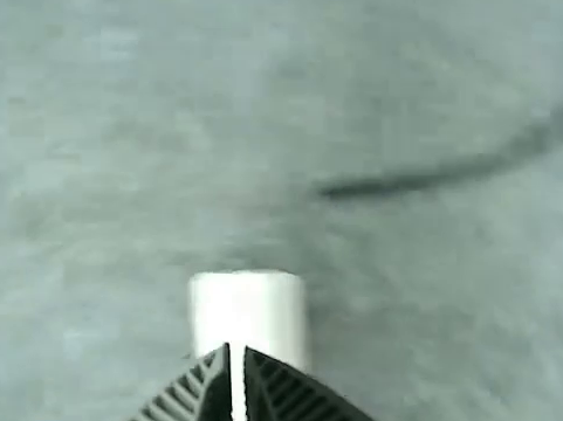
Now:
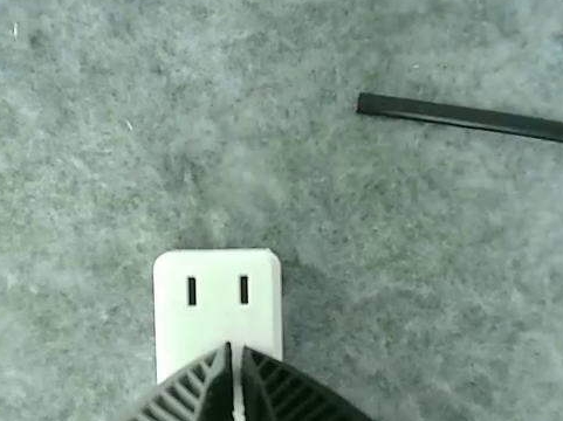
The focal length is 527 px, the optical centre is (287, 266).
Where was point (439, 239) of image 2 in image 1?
[479, 269]
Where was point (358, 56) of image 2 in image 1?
[436, 136]
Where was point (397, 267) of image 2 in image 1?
[447, 285]
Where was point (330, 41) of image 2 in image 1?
[418, 124]
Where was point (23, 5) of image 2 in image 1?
[217, 69]
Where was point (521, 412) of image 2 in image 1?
[527, 406]
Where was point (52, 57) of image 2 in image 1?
[230, 106]
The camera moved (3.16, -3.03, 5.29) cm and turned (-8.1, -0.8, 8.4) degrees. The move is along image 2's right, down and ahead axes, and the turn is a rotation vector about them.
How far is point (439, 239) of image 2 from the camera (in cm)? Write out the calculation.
Same point in image 1: (479, 269)
Lens distortion: small
With the camera's turn undone = (479, 269) rotated by (8.1, 0.8, -8.4) degrees = (483, 165)
Disparity in y = 165 - 239 = -74 px
Pixels from centre = 165 - 266 = -101 px
Depth = (focal length * move down - pixels from centre * move ahead) / disparity = (527 * (-3.03) - (-101) * 5.29) / (-74) = (-1596.81 - (-534.29)) / (-74) = -1062.52 / (-74) = 14.4 cm
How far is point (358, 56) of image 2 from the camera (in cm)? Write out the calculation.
Same point in image 1: (436, 136)
Lens distortion: small
With the camera's turn undone = (436, 136) rotated by (8.1, 0.8, -8.4) degrees = (424, 31)
Disparity in x = 424 - 358 = 66 px
Pixels from centre = 424 - 287 = 137 px
Depth = (focal length * move right - pixels from centre * move ahead) / disparity = (527 * 3.16 - 137 * 5.29) / 66 = (1665.32 - 724.73) / 66 = 940.59 / 66 = 14.3 cm
